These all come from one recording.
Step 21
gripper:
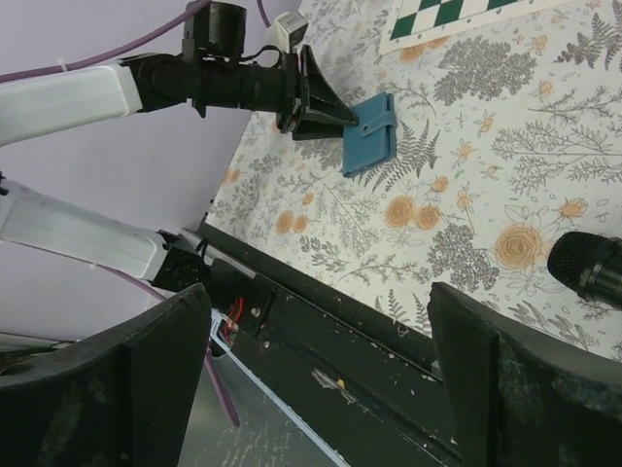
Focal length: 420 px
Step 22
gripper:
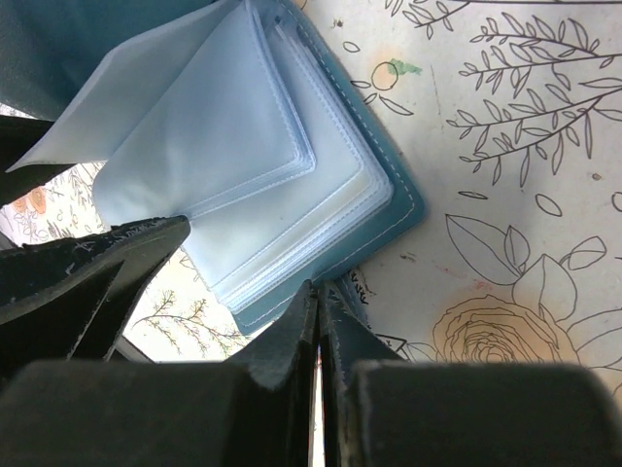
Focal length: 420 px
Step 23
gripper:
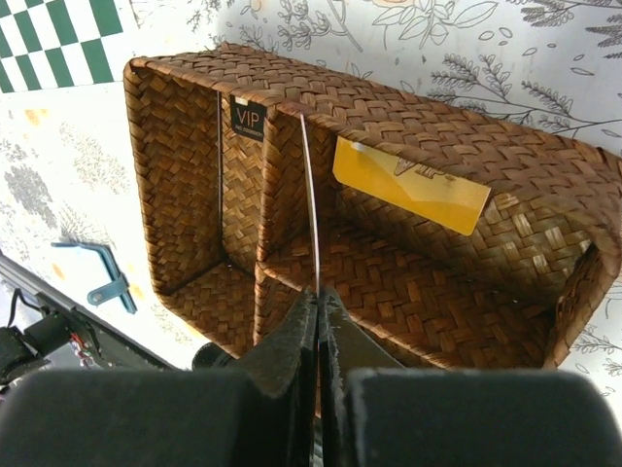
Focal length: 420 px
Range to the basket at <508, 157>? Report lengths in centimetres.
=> 16.7
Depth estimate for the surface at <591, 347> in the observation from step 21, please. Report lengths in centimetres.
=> 30.7
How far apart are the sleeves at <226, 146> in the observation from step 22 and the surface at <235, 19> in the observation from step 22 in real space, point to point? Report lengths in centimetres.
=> 4.1
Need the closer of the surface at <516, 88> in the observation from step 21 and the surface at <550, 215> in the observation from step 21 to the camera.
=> surface at <550, 215> in the observation from step 21
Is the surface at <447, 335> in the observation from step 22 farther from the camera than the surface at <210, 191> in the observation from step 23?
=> no
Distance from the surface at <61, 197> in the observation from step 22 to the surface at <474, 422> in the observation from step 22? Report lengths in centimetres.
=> 30.5
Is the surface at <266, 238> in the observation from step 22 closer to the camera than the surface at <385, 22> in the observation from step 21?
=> yes
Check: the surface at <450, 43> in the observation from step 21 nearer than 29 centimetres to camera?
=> no
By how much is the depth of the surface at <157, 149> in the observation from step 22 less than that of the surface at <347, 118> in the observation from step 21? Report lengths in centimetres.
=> 39.8
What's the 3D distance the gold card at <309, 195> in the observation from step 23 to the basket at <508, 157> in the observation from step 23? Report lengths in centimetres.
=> 11.7
